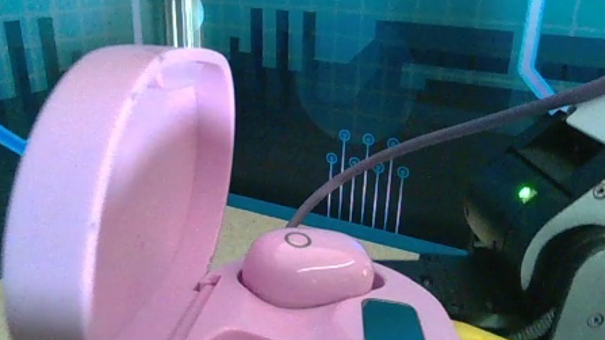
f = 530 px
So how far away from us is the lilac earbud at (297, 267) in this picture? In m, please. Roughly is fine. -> The depth is 0.08 metres.
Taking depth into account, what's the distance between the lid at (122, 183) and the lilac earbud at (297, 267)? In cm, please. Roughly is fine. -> Roughly 3 centimetres in a straight line.
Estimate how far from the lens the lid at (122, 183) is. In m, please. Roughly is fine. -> About 0.07 metres from the camera.
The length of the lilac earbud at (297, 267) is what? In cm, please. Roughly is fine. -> Roughly 2 centimetres.
